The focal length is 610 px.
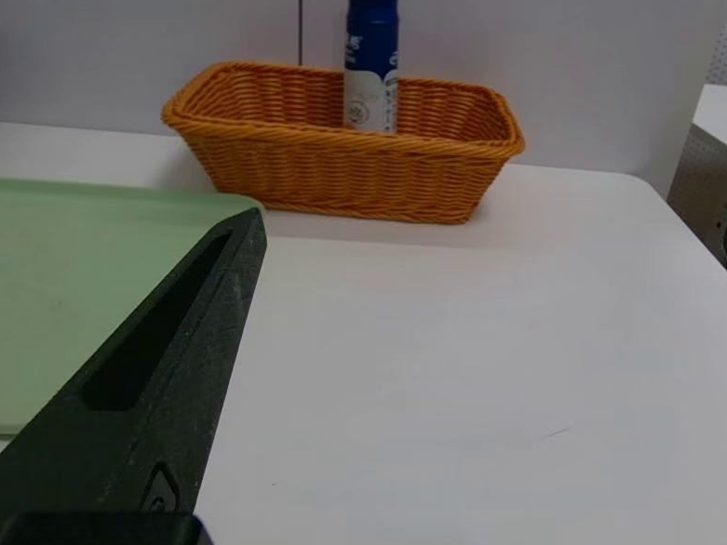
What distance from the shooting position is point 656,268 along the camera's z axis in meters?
0.494

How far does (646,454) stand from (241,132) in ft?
1.166

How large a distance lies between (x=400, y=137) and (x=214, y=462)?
0.275m

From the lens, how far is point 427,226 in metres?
0.537

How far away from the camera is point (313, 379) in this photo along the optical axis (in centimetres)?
36.4

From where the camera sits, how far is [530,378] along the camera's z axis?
368 mm

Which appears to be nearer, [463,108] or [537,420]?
[537,420]

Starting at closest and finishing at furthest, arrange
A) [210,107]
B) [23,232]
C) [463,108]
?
1. [23,232]
2. [210,107]
3. [463,108]

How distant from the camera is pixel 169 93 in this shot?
26.15 inches

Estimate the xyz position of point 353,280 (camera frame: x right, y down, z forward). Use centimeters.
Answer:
(-0.6, 0.6, 45.6)

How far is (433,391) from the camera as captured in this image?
0.358 m

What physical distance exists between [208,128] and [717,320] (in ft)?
1.351

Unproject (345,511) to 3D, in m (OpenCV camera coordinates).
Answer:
(-0.007, 0.112, 0.288)

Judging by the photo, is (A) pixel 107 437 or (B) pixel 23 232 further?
(B) pixel 23 232

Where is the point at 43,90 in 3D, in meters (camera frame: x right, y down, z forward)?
(-0.333, -0.192, 0.672)

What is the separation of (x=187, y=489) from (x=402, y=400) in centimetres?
27.1

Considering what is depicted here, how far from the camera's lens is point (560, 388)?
1.189ft

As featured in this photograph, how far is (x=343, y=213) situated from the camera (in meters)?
0.542

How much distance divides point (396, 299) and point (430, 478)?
15.7cm

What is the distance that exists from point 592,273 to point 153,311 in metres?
0.446

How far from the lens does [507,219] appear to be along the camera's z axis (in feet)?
1.827

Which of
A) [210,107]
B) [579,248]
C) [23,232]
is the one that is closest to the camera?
[23,232]

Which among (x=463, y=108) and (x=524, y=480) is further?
(x=463, y=108)
